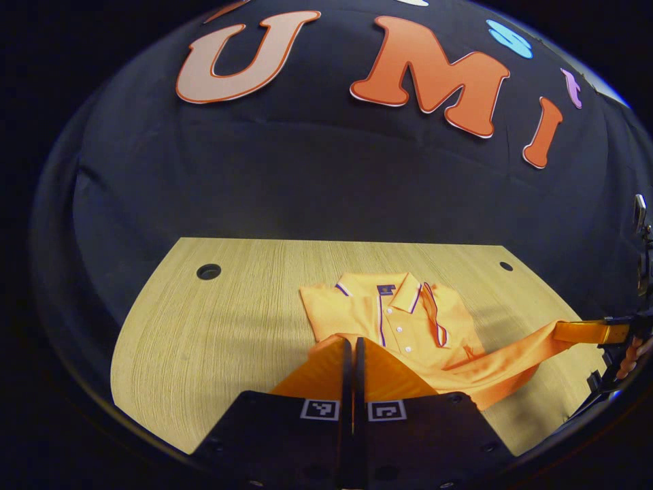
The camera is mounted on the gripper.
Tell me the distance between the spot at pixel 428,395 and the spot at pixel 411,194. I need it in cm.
Somewhere around 51 centimetres.
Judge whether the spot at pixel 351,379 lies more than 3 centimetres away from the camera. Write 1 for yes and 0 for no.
1
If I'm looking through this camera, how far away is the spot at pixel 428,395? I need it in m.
Roughly 0.06 metres from the viewpoint.
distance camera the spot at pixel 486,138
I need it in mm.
About 369 millimetres from the camera.
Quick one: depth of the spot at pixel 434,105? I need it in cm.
Maybe 33 centimetres.
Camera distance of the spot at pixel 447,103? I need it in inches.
The spot at pixel 447,103 sits about 13 inches away.
